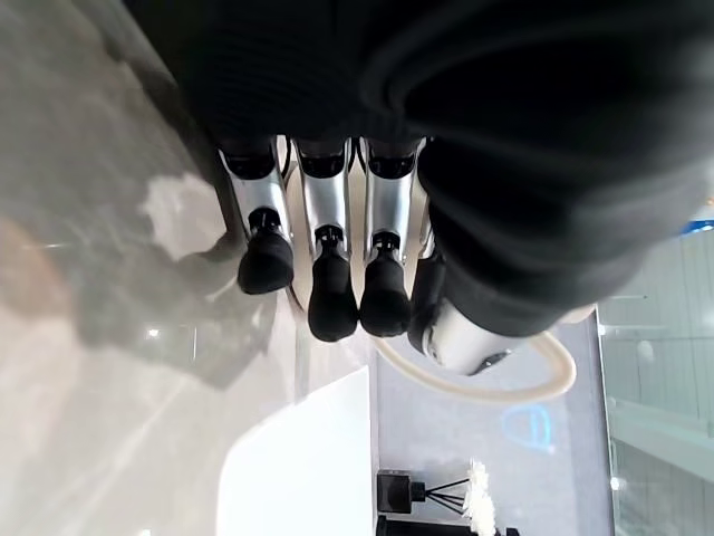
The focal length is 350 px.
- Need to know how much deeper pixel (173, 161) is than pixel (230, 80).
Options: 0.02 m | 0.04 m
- 0.04 m
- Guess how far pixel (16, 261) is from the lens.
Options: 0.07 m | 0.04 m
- 0.07 m
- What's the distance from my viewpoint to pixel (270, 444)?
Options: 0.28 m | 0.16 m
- 0.16 m
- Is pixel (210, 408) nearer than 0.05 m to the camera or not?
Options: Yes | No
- No
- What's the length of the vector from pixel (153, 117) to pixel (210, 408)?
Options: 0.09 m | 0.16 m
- 0.09 m
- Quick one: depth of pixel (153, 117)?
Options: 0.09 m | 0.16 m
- 0.09 m
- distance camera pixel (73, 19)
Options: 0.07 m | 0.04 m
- 0.07 m
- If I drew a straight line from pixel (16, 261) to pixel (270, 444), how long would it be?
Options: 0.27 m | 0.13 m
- 0.13 m
